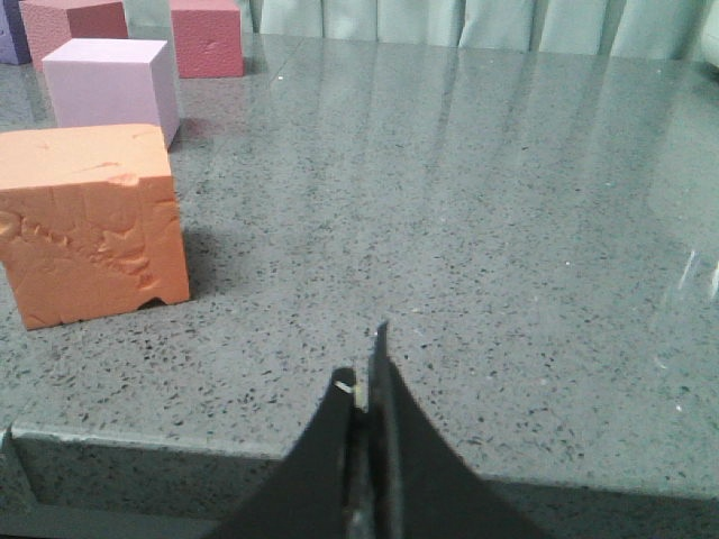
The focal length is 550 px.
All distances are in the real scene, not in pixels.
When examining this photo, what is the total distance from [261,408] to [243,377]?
16 mm

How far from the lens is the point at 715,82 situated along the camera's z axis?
61.3cm

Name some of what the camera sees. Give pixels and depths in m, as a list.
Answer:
- large orange cube [91, 221]: 0.205 m

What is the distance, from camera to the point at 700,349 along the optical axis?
0.744 ft

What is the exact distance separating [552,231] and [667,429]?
0.446 ft

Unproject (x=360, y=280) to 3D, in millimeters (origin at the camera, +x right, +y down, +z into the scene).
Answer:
(2, 11, 257)

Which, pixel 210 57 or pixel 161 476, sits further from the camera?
pixel 210 57

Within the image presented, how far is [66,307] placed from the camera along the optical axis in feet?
0.71

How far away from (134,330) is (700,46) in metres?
0.76

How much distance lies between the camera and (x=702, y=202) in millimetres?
347

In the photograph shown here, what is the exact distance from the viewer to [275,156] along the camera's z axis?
1.235ft

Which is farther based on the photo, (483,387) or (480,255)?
(480,255)

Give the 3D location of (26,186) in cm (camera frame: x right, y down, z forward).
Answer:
(-11.3, -2.4, 19.1)

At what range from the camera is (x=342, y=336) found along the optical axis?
223mm

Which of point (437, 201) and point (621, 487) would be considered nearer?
point (621, 487)

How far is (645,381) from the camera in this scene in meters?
0.21

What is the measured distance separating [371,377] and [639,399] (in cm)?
14.1

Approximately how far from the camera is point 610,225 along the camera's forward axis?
31.6 cm
